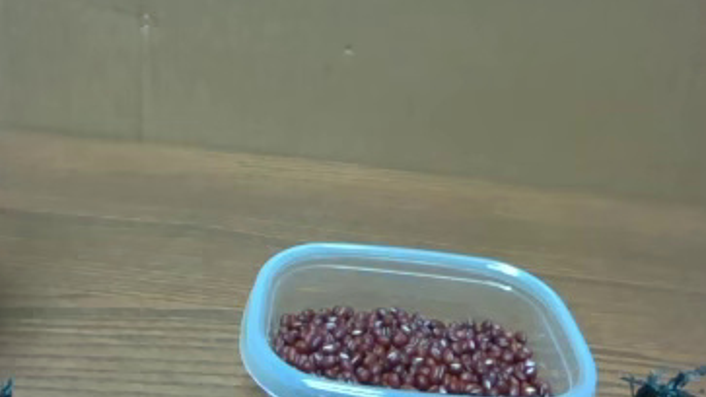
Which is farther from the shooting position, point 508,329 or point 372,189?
point 372,189

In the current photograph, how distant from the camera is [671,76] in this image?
601mm

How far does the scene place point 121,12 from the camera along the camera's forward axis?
1.872 feet

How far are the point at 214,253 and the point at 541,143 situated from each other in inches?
13.64

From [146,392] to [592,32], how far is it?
1.591ft

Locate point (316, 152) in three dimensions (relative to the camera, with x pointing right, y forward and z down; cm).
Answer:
(-3.8, 63.1, -4.6)

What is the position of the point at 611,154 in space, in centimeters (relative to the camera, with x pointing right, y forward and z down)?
(25.4, 63.4, -4.3)

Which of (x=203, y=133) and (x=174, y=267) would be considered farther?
(x=203, y=133)

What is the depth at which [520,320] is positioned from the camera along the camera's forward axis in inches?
13.40

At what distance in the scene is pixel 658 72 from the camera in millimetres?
599

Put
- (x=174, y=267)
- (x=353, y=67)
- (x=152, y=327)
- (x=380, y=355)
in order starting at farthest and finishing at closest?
(x=353, y=67), (x=174, y=267), (x=152, y=327), (x=380, y=355)

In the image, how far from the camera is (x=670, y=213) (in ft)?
2.03

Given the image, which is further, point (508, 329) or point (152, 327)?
point (152, 327)

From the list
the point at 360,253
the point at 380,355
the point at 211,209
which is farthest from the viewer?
the point at 211,209

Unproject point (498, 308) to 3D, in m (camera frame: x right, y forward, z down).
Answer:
(0.079, 0.349, 0.060)

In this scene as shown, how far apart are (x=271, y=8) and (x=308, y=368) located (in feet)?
1.24

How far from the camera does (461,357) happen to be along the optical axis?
12.43 inches

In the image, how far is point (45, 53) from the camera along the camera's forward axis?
1.920 feet

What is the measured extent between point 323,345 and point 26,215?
0.956 ft

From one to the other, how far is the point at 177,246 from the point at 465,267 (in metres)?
0.22

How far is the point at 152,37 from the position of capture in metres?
0.58

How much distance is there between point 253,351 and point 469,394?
0.10 meters

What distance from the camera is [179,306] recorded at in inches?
15.61
